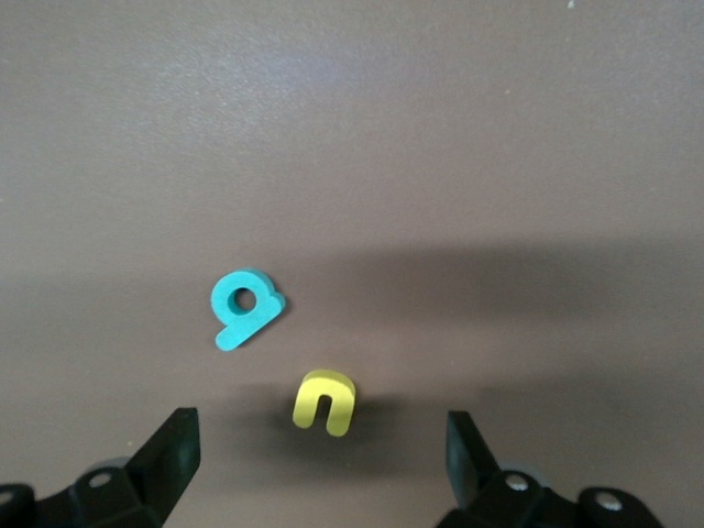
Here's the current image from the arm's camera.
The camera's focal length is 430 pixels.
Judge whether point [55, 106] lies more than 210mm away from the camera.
no
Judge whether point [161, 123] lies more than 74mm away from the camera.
yes
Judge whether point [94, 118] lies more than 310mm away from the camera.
no
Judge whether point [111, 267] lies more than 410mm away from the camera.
no
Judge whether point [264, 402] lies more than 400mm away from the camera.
no
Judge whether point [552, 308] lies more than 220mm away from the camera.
no
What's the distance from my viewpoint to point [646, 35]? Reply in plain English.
The picture puts point [646, 35] at a depth of 145mm.
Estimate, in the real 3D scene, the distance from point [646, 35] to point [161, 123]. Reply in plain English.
The actual distance between point [646, 35] and point [161, 123] is close to 177mm.
